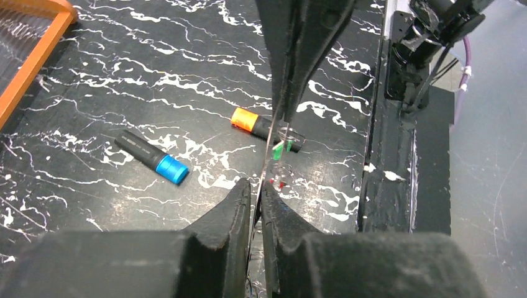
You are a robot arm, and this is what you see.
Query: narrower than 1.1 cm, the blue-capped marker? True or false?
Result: false
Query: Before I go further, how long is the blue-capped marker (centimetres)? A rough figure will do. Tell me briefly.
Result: It's about 11 cm long.
